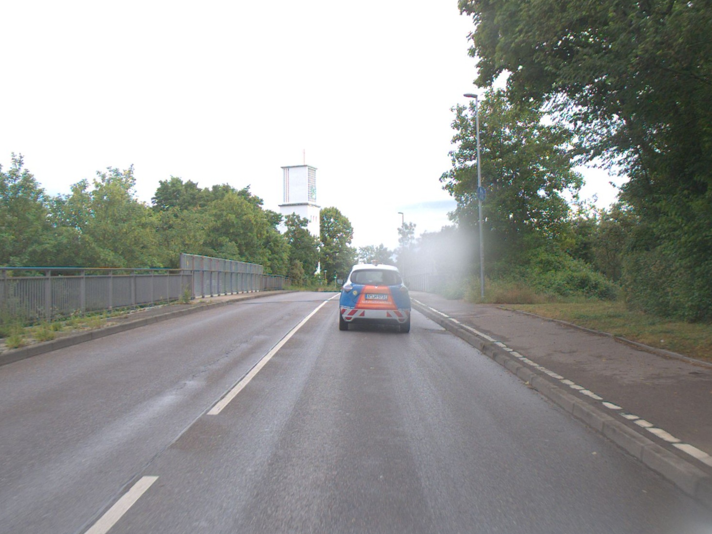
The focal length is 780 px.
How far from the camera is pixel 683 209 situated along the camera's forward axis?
17334mm

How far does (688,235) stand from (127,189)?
1678 inches

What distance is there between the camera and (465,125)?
4175 centimetres

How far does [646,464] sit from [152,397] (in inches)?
215

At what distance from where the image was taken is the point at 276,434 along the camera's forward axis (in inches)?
277

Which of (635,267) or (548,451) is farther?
(635,267)

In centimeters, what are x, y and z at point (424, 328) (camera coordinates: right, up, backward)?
(174, -149, -1974)

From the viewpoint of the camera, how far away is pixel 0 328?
1437 centimetres

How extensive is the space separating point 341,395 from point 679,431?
4.03m

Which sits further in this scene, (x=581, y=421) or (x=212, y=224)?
(x=212, y=224)

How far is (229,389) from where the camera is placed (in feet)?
31.4

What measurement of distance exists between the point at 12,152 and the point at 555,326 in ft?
124

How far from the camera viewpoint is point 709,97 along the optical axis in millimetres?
12609

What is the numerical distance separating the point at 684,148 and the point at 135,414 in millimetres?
13670

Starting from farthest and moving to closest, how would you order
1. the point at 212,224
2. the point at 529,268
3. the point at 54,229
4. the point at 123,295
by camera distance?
the point at 212,224 > the point at 54,229 > the point at 529,268 > the point at 123,295

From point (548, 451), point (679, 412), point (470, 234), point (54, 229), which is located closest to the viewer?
point (548, 451)

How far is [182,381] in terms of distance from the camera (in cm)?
1025

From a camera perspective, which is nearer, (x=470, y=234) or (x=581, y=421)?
(x=581, y=421)

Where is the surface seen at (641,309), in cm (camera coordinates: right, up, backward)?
(672, -96, -1822)

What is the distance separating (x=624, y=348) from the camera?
1278 centimetres

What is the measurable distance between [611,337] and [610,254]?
34.1 metres

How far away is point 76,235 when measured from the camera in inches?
1826

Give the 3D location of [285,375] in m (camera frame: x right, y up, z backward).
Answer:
(-0.96, -1.42, -10.80)
